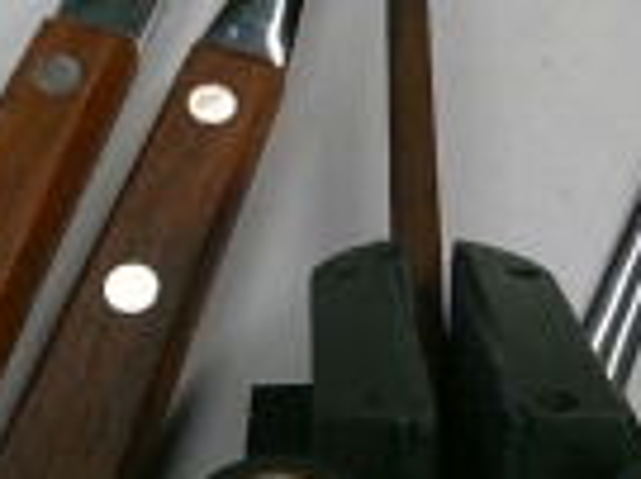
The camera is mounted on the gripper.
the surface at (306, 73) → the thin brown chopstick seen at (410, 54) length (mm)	15
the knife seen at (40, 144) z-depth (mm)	121
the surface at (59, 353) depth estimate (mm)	109
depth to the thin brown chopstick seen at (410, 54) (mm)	134
